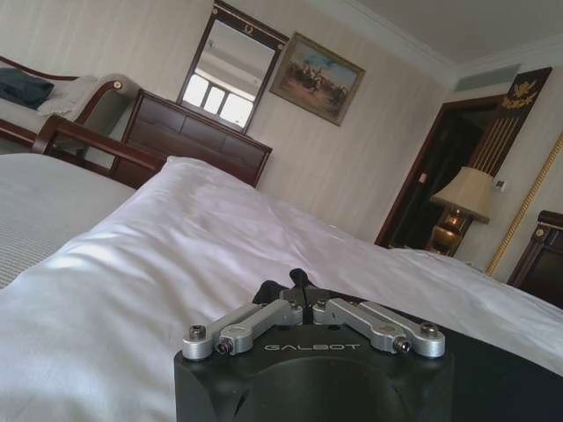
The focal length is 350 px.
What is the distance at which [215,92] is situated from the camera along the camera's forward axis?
3.26 m

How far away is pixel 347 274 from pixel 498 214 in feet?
7.66

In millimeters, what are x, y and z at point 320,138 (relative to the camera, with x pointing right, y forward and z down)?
(387, 3596, -802)

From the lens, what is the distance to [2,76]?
8.116 ft

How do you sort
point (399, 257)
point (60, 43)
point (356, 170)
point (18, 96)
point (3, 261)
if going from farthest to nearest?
point (356, 170) > point (60, 43) > point (18, 96) > point (399, 257) > point (3, 261)

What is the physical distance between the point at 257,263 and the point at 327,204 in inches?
130.40

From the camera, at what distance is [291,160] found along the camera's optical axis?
3.59 meters

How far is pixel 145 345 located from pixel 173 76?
341.5cm

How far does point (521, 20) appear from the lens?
263.0 cm

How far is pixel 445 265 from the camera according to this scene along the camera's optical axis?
1.56m

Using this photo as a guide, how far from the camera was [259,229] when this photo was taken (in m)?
0.73

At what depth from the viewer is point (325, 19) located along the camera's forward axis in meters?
3.35

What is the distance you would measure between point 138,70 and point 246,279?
330.1 cm

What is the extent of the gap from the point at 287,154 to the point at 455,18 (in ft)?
6.17

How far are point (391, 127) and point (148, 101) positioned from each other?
2.44 metres

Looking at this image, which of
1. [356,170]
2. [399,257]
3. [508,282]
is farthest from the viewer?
[356,170]

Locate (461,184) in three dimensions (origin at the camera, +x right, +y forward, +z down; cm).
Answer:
(128.9, 249.9, -22.9)

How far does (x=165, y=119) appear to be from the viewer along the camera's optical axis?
281.4cm

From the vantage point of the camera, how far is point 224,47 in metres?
3.19

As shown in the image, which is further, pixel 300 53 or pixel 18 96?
pixel 300 53

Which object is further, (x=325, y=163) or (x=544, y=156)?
(x=325, y=163)

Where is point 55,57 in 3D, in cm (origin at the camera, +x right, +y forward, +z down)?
(-198.3, 299.4, -138.1)

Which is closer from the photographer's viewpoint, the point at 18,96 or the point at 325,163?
the point at 18,96
